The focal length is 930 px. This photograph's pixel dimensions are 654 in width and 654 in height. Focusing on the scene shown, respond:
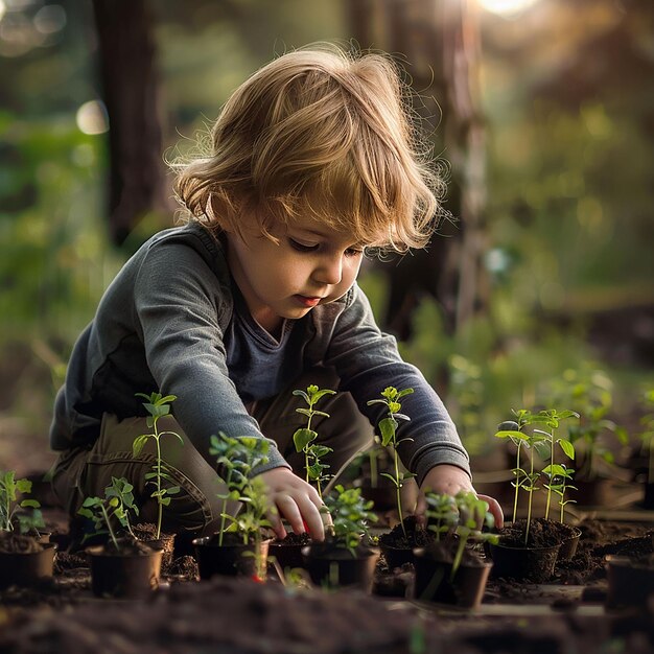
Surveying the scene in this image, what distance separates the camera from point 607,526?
3098mm

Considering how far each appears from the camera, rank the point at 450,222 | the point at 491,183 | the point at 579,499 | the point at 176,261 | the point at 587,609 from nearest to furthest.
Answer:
the point at 587,609 → the point at 176,261 → the point at 579,499 → the point at 450,222 → the point at 491,183

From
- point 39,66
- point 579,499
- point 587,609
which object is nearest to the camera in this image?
point 587,609

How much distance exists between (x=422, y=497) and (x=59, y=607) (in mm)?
950

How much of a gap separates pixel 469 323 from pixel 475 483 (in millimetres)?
1690

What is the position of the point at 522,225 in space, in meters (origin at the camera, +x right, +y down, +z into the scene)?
(1.21, -0.63, 5.77)

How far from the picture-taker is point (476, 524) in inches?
85.7

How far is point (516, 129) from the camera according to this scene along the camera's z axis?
1420 centimetres

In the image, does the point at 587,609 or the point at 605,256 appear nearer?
the point at 587,609

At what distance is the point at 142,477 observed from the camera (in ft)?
8.81

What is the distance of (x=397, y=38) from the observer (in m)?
5.20

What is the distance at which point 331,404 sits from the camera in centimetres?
302

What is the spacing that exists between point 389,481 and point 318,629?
209 centimetres

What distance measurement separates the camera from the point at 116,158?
241 inches

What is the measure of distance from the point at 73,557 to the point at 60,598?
56 cm

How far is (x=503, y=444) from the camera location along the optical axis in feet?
14.9

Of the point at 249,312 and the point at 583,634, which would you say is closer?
the point at 583,634

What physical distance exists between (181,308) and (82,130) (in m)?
5.81

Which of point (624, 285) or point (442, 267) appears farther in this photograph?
point (624, 285)

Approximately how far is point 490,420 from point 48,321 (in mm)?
3079

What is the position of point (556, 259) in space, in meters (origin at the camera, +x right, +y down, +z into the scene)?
(3.12, -0.92, 12.66)

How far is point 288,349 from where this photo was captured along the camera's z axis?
300 centimetres

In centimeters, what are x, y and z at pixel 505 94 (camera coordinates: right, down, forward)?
(254, -332, 1328)
